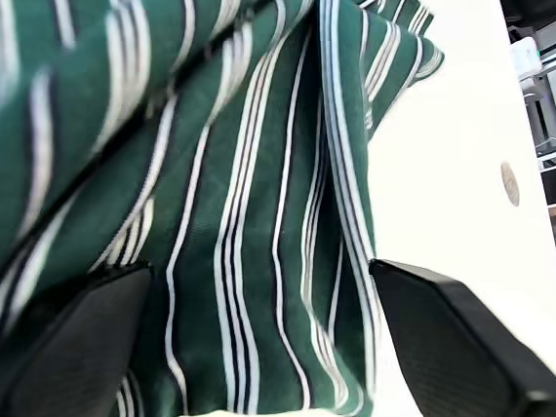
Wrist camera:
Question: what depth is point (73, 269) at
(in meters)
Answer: It's 0.075 meters away.

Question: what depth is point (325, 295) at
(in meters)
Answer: It's 0.119 meters away.

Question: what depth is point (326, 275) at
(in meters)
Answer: It's 0.122 meters away.

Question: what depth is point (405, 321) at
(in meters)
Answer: It's 0.078 meters away.

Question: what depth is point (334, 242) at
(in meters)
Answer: It's 0.127 meters away.

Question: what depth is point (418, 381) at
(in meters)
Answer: It's 0.070 meters away.

